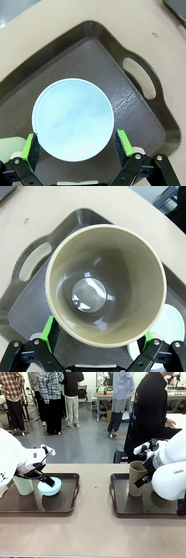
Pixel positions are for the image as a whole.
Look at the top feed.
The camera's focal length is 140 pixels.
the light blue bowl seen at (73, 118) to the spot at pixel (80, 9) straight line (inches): 9
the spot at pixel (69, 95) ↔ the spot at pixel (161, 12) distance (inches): 11
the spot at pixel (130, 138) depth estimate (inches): 9
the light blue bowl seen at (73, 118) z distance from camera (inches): 7
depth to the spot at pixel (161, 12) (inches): 11
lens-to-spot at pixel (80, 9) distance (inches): 11
